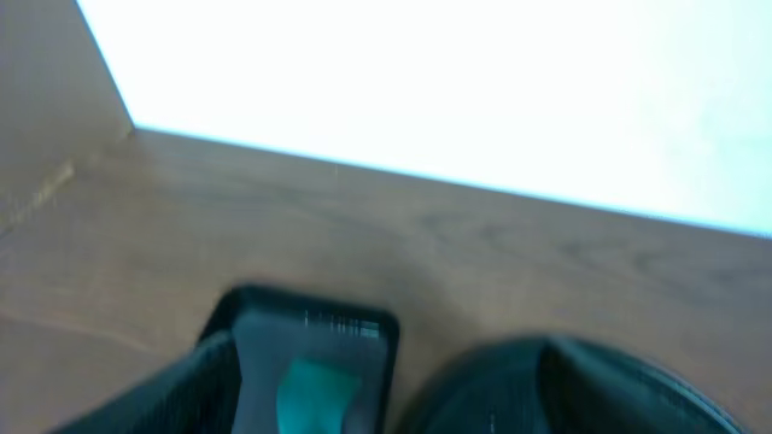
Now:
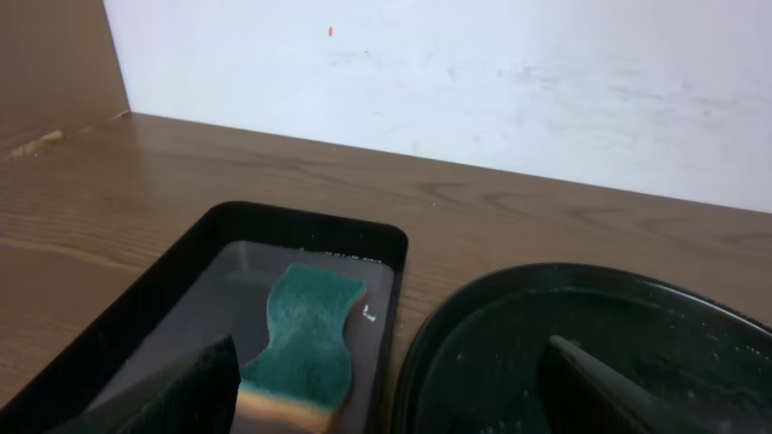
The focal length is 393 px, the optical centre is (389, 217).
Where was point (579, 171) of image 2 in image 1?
[583, 196]
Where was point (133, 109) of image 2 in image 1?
[136, 124]
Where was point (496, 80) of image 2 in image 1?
[500, 113]
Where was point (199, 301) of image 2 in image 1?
hidden
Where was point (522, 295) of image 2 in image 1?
[504, 371]
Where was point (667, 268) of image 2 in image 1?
[648, 325]
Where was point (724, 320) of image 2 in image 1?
[684, 400]
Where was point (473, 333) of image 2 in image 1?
[454, 419]
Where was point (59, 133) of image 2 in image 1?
[71, 170]
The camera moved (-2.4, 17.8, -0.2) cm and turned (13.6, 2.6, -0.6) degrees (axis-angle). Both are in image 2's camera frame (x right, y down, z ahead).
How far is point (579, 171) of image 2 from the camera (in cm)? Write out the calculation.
Same point in image 1: (583, 196)
Lens distortion: small
With the camera's turn undone = (583, 196) rotated by (-13.6, -2.6, 0.6) degrees = (564, 292)
Disparity in y = 292 - 171 = 121 px
Pixels from centre = 292 - 217 = 75 px
Depth = (focal length * move down - pixels from centre * move ahead) / disparity = (393 * 17.8 - 75 * (-0.2)) / 121 = (6995.4 - (-15)) / 121 = 7010.4 / 121 = 57.9 cm
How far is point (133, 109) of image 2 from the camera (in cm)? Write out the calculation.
Same point in image 1: (136, 124)
Lens distortion: small
With the camera's turn undone = (136, 124) rotated by (-13.6, -2.6, 0.6) degrees = (118, 215)
Disparity in y = 215 - 109 = 106 px
Pixels from centre = 215 - 217 = -2 px
Depth = (focal length * move down - pixels from centre * move ahead) / disparity = (393 * 17.8 - (-2) * (-0.2)) / 106 = (6995.4 - 0.4) / 106 = 6995 / 106 = 66.0 cm
